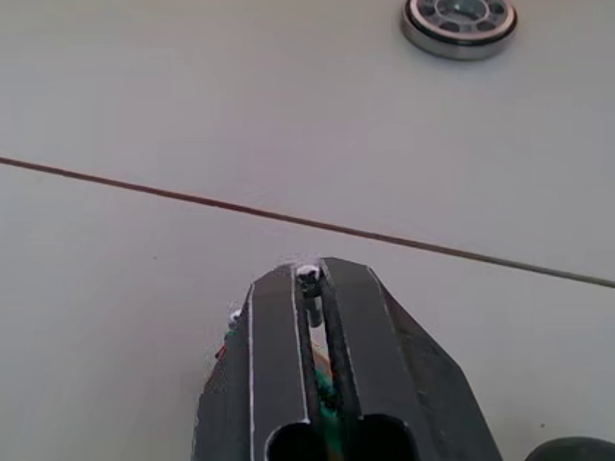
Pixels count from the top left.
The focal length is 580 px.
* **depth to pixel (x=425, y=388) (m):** 0.066
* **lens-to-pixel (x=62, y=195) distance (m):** 0.189
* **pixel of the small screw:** (x=306, y=277)
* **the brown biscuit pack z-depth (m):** not found
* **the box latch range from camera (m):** box latch not found
